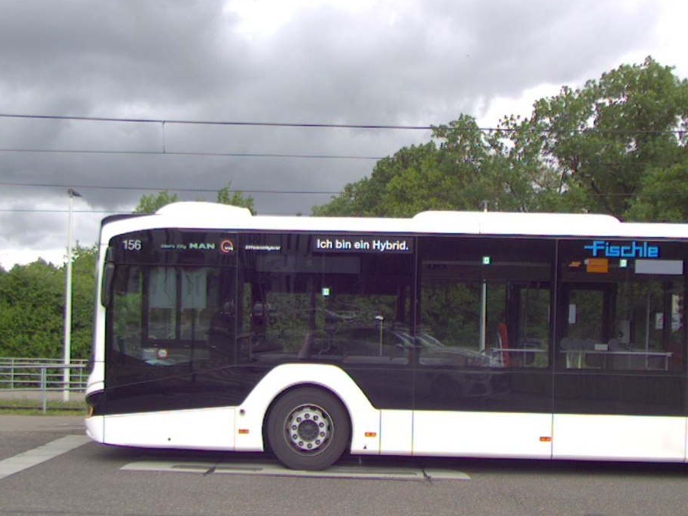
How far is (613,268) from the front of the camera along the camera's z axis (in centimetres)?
1072

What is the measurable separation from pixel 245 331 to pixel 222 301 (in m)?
1.71

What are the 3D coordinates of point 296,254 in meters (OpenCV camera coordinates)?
(-0.56, -0.03, 8.78)

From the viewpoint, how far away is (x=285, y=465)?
865cm

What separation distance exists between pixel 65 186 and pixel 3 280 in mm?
11426

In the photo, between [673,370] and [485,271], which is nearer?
[673,370]

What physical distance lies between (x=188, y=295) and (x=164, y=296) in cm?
31

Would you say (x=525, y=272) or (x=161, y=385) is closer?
(x=161, y=385)

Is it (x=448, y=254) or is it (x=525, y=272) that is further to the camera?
(x=525, y=272)

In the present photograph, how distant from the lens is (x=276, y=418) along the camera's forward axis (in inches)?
340

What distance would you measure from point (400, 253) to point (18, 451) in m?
5.29

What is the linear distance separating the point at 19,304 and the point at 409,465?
23.6m

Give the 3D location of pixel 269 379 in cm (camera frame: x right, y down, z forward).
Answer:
(-88, 137, 863)

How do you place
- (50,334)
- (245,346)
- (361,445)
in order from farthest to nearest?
(50,334)
(245,346)
(361,445)

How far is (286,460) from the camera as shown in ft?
28.3

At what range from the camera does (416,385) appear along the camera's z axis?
8615 millimetres

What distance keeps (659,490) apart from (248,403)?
456 cm

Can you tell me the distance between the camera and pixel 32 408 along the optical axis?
1458 cm

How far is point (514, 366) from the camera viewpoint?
860 cm

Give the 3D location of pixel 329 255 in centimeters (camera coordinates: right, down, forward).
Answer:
(-17, -1, 876)

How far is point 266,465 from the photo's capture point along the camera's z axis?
8642 mm

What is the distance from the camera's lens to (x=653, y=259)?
8743mm

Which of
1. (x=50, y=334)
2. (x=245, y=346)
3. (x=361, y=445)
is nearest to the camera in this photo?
(x=361, y=445)
